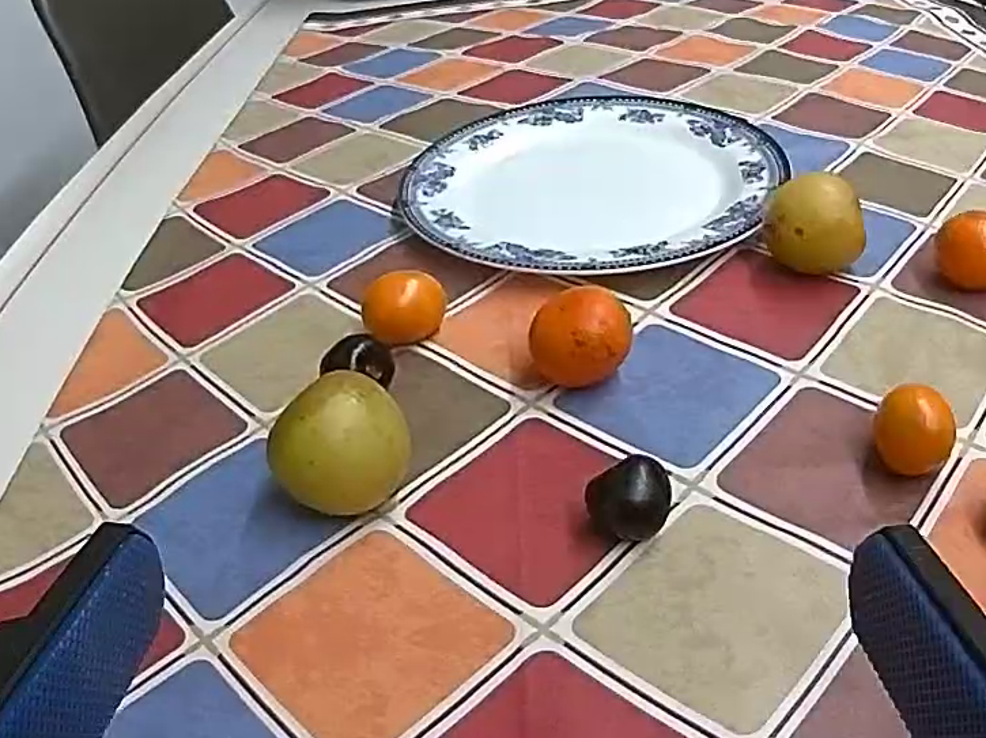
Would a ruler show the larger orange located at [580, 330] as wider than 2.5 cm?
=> Yes
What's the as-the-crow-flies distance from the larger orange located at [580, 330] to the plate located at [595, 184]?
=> Straight line: 18.0 cm.
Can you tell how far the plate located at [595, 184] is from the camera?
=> Close to 47.3 cm.
